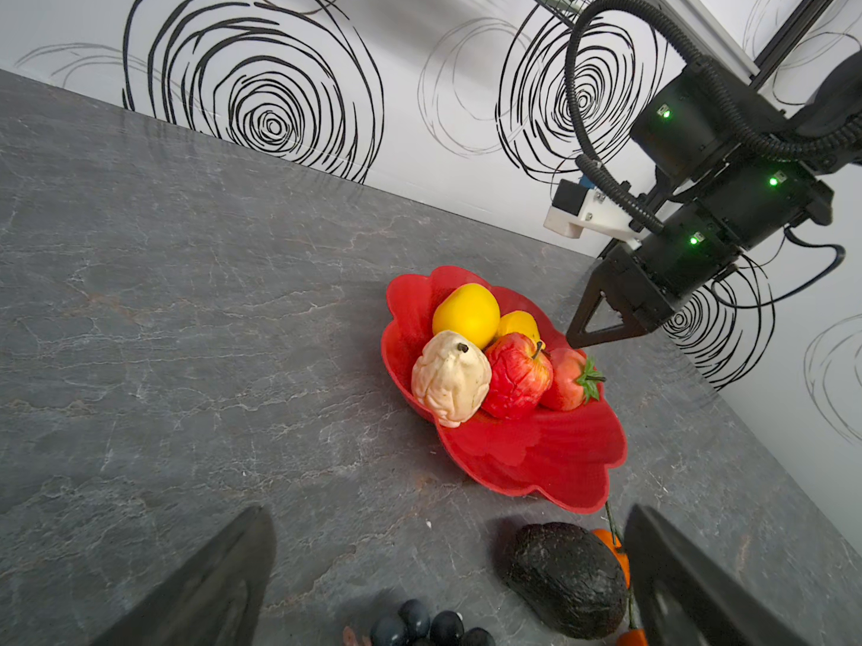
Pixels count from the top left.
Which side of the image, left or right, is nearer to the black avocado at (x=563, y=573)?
Right
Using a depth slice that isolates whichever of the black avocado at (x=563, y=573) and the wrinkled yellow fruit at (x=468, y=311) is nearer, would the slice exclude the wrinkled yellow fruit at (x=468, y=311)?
Yes
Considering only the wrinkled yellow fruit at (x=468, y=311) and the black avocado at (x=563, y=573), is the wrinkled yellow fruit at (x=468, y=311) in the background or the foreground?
The background
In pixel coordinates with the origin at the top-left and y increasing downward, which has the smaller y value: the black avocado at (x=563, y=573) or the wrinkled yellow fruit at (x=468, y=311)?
The wrinkled yellow fruit
